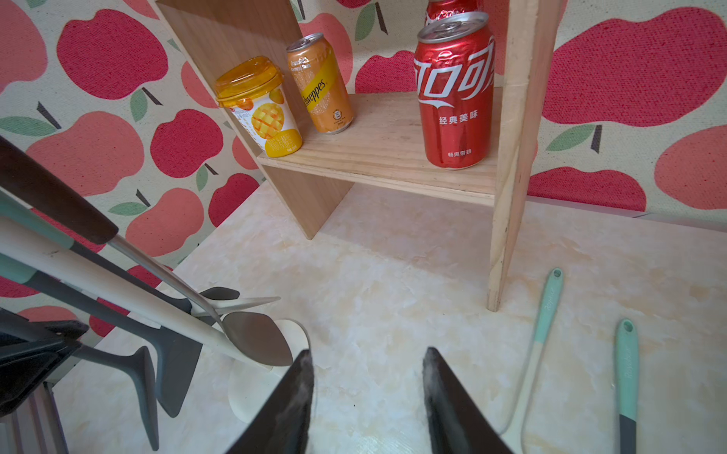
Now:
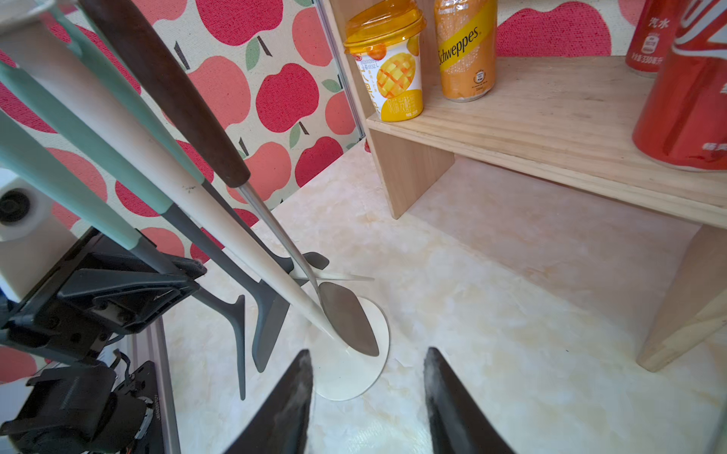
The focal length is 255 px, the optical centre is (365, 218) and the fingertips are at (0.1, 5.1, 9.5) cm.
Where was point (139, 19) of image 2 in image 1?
out of view
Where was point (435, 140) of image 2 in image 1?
[310, 168]
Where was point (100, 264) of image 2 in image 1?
out of view
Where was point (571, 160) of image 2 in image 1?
[395, 172]
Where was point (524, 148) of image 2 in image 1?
[368, 167]
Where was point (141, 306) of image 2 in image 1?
[13, 382]
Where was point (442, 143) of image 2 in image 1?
[316, 170]
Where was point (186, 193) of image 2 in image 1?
[49, 258]
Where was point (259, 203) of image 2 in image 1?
[136, 254]
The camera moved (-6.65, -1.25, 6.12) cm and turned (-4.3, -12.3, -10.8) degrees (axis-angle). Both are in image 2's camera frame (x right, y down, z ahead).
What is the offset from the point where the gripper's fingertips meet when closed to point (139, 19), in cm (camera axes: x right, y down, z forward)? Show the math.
In image 1: out of view, so can't triangulate
Depth by eye: about 12.1 cm
Right of the camera: about -10.8 cm
Down from the camera: about -8.9 cm
Offset = (right, down, depth) - fingertips = (-10.8, -8.9, 12.1) - (0.1, 5.1, 9.5) = (-10.9, -14.0, 2.6) cm
Between the fingers? no
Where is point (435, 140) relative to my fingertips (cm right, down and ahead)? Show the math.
In image 1: (310, 168)
Lens distortion: small
Corrected for the turn = (310, 168) rotated by (4.3, 12.3, 10.8) degrees = (377, 145)
Parallax in x = 377 - 435 = -58 px
Pixels from centre = 377 - 365 = 12 px
Depth = (focal length * move right - pixels from centre * move ahead) / parallax = (255 * (-6.65) - 12 * 6.12) / (-58) = (-1695.75 - 73.44) / (-58) = -1769.19 / (-58) = 30.5 cm
Right of the camera: about 8.4 cm
Down from the camera: about -8.8 cm
Offset = (right, down, depth) - fingertips = (8.4, -8.8, 30.5) - (0.1, 5.1, 9.5) = (8.3, -13.9, 21.0) cm
Between the fingers? no
